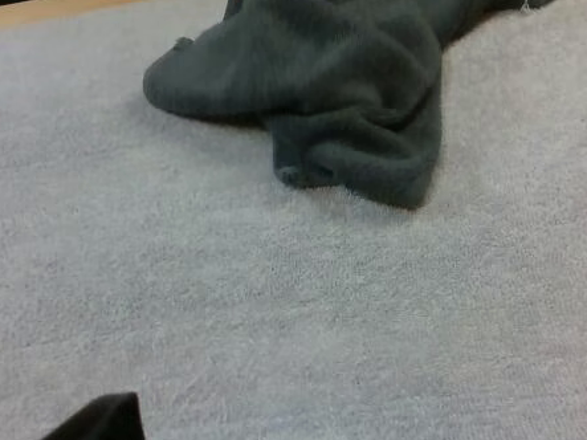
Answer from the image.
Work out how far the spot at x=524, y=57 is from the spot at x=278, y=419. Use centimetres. roughly 29.5 cm
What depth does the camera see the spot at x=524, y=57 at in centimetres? roughly 52.6 cm
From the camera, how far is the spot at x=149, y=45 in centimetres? roughly 64.8 cm
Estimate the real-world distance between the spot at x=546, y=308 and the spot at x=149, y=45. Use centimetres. roughly 39.6 cm
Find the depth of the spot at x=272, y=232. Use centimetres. roughly 46.7 cm
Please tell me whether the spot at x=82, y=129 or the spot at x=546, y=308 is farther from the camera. the spot at x=82, y=129
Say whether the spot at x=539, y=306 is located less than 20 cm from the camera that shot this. no
